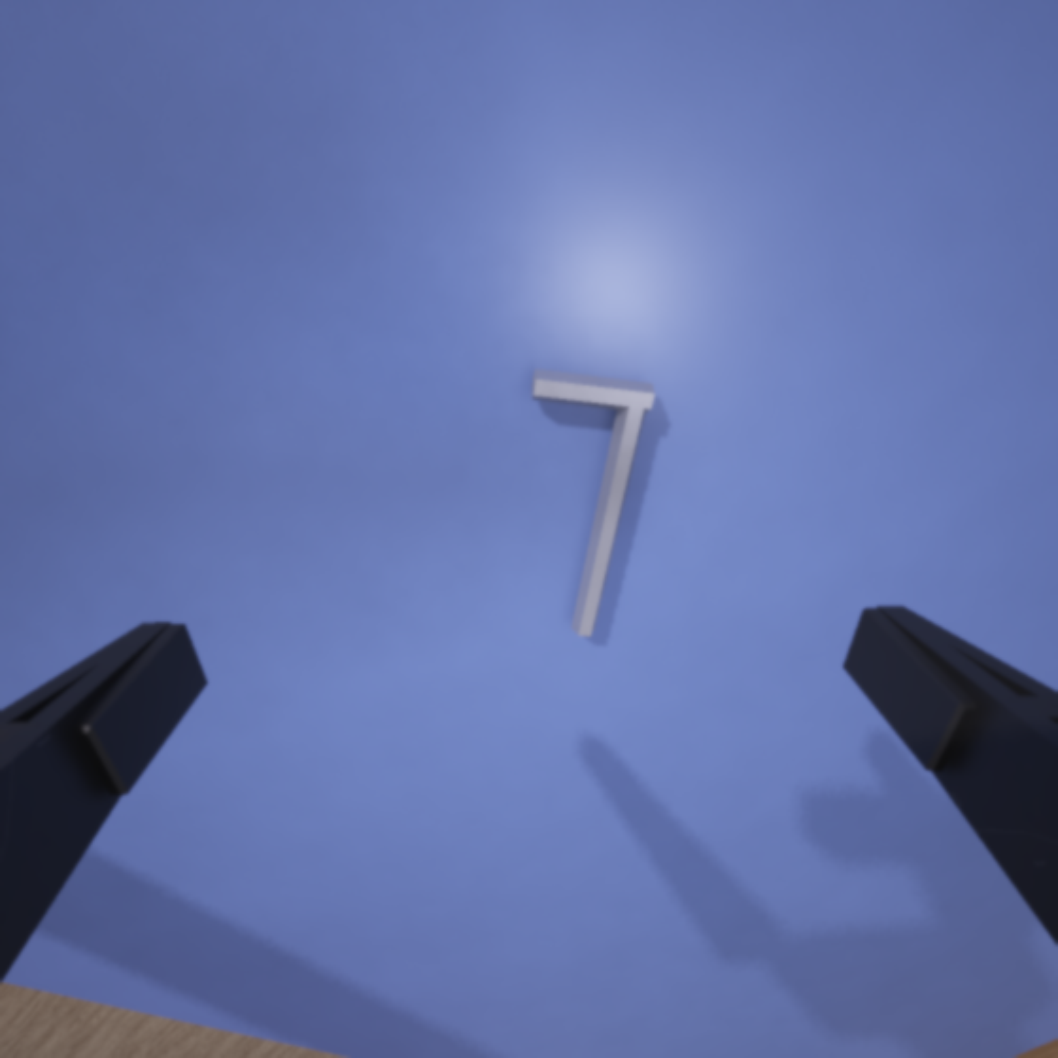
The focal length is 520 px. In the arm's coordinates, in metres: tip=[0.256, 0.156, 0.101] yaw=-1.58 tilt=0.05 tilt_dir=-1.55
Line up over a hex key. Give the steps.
Hex key: pixel (614, 469)
Spot straight below the gripper: (507, 466)
Gap right in the image ≈ 0.031 m
Gap up in the image ≈ 0.001 m
Image right, in the arm's axes = (cos(yaw), sin(yaw)) = (cos(-1.58), sin(-1.58)) = (-0.009, -1.000)
Image up, in the arm's axes = (-sin(yaw), cos(yaw)) = (1.000, -0.009)
Move = gap right * image right + gap up * image up = 0.031 * (-0.009, -1.000) + 0.001 * (1.000, -0.009) = (0.001, -0.031) m
Goal = tip + move = (0.256, 0.156) + (0.001, -0.031) = (0.257, 0.125) m
Length of the move = sqrt(0.001^2 + (-0.031)^2) = 0.031 m
Lined up to begin with (within 0.02 m)? 0.031 >= 0.02, so no
